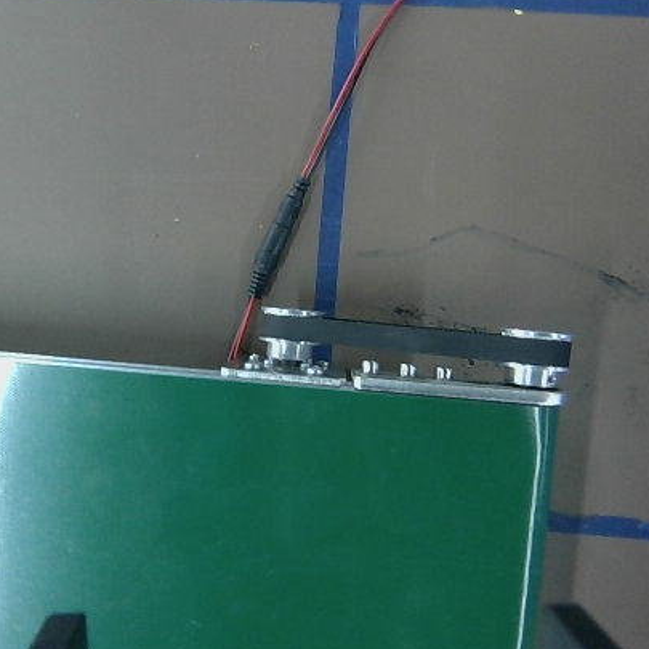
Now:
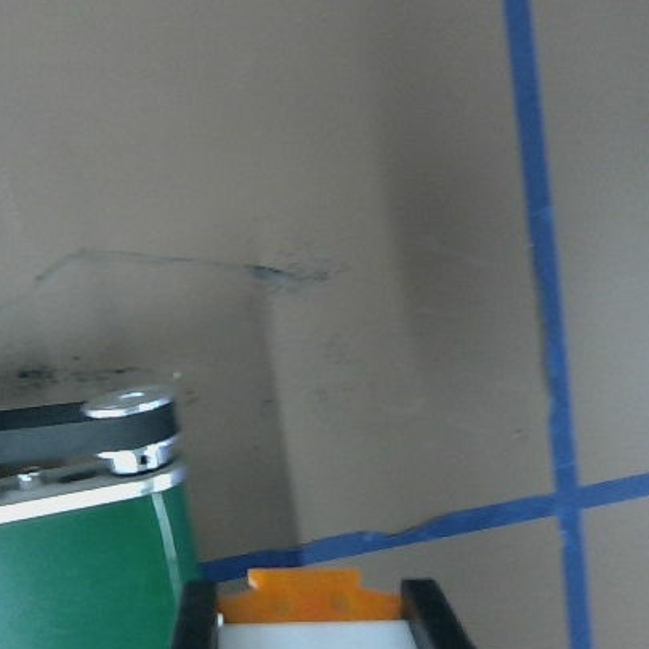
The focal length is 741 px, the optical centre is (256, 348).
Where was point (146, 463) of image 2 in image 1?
[541, 381]
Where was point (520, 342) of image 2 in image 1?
out of view
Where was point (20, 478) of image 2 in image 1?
[437, 369]
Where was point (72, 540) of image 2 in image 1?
[471, 425]
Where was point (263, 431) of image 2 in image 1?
[576, 410]
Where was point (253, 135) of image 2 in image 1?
[635, 170]
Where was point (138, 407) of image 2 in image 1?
[549, 335]
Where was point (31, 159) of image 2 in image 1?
[456, 148]
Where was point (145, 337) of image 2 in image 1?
[502, 307]
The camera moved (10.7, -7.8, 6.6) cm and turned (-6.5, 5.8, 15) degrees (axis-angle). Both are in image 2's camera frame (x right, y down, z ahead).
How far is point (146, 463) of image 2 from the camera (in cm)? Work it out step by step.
Same point in image 1: (541, 381)
Lens distortion: small
With the camera's turn undone = (541, 381) rotated by (6.5, -5.8, -15) degrees = (448, 235)
Shift in x = 448 - 146 = 302 px
Pixels from centre = 448 - 256 = 192 px
Depth = (focal length × move right - pixels from centre × move ahead) / shift = (741 × 10.7 - 192 × 6.6) / 302 = (7928.7 - 1267.2) / 302 = 6661.5 / 302 = 22.1 cm
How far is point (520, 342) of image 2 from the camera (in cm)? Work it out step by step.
Same point in image 1: out of view, so can't triangulate
Estimated depth ≈ 28.9 cm
